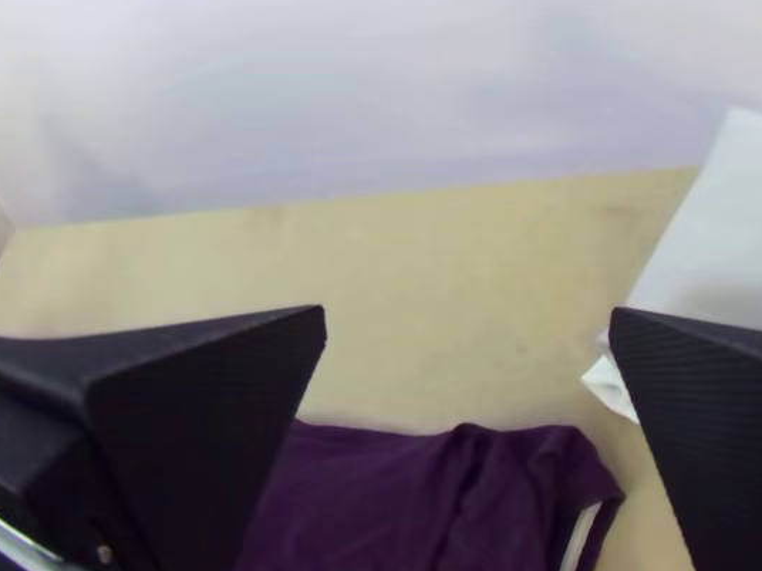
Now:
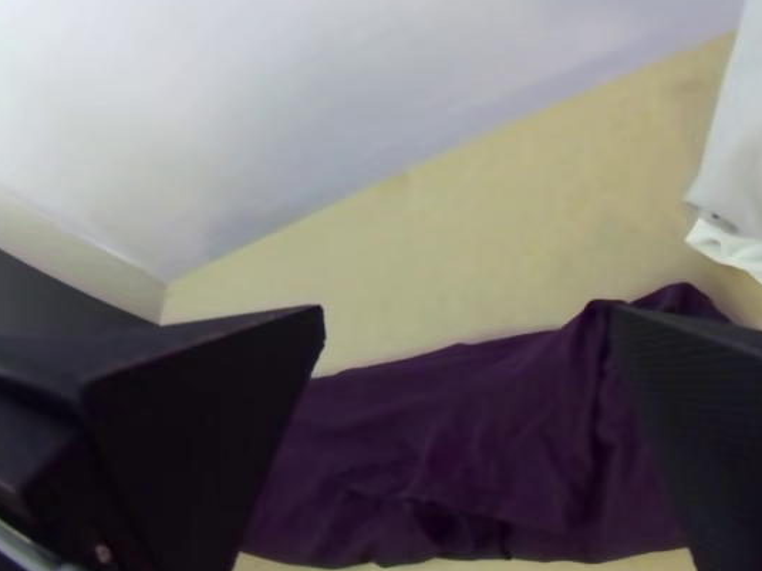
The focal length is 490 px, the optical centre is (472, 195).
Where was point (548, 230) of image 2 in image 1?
[423, 322]
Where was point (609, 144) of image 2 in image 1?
[515, 247]
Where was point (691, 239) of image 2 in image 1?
[588, 378]
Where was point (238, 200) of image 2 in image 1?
[107, 174]
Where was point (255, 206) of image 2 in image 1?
[121, 186]
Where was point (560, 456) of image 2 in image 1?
out of view
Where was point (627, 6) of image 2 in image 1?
[571, 109]
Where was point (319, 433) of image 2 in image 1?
hidden
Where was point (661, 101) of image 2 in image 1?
[584, 218]
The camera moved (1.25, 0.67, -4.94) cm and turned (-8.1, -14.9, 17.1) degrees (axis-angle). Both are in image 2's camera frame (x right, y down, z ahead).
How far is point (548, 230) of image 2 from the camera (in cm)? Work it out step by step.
In image 1: (423, 322)
Lens distortion: small
With the camera's turn undone = (423, 322) rotated by (8.1, 14.9, -17.1) degrees = (578, 242)
Shift in x = 578 - 548 = 30 px
Pixels from centre = 578 - 472 = 106 px
Depth = (focal length * move right - pixels from centre * move ahead) / shift = (490 * 1.25 - 106 * (-4.94)) / 30 = (612.5 - (-523.64)) / 30 = 1136.14 / 30 = 37.9 cm
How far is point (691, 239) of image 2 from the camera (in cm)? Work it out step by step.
In image 1: (588, 378)
Lens distortion: too large to triangulate
Depth ~ 28.3 cm
